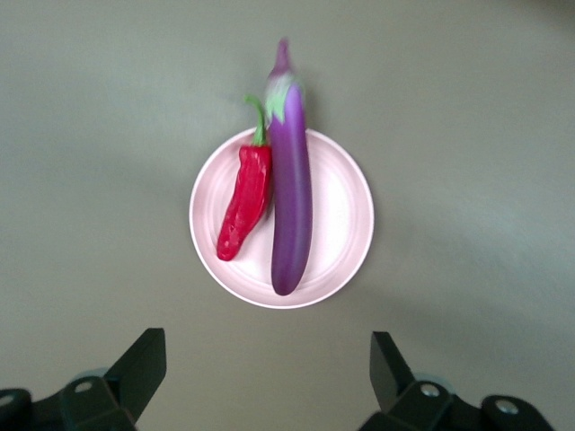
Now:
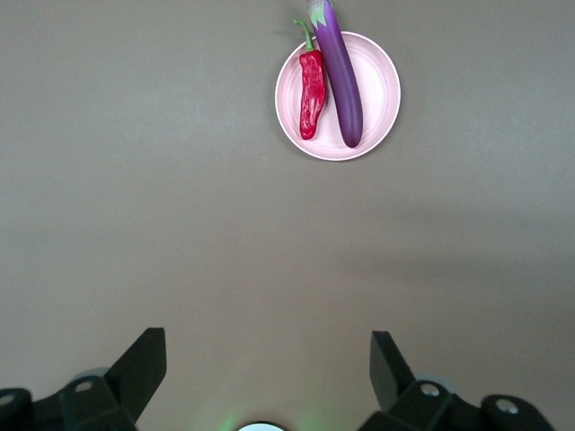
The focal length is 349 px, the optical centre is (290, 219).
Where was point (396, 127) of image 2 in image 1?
[356, 280]
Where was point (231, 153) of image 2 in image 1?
[122, 240]
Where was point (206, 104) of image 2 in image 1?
[105, 163]
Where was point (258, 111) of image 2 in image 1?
[173, 196]
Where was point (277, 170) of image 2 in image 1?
[177, 281]
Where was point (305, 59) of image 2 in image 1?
[245, 155]
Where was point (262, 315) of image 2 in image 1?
out of view
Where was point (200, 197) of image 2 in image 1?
[66, 283]
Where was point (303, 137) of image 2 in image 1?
[219, 257]
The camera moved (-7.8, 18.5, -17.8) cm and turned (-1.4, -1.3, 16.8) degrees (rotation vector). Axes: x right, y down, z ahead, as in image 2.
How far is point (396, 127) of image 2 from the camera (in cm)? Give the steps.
Same point in image 1: (356, 280)
Lens distortion: small
Without the rotation = (356, 280) rotated by (1.4, 1.3, -16.8) degrees = (378, 249)
Disparity in y = 249 - 127 = 122 px
Pixels from centre = 249 - 219 = 30 px
Depth = (focal length × move down - pixels from centre × move ahead) / disparity = (349 × 18.5 - 30 × (-17.8)) / 122 = (6456.5 - (-534)) / 122 = 6990.5 / 122 = 57.3 cm
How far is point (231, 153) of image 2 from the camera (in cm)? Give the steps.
Same point in image 1: (122, 240)
Lens distortion: small
Without the rotation = (122, 240) rotated by (1.4, 1.3, -16.8) degrees = (144, 277)
Disparity in y = 277 - 153 = 124 px
Pixels from centre = 277 - 219 = 58 px
Depth = (focal length × move down - pixels from centre × move ahead) / disparity = (349 × 18.5 - 58 × (-17.8)) / 124 = (6456.5 - (-1032.4)) / 124 = 7488.9 / 124 = 60.4 cm
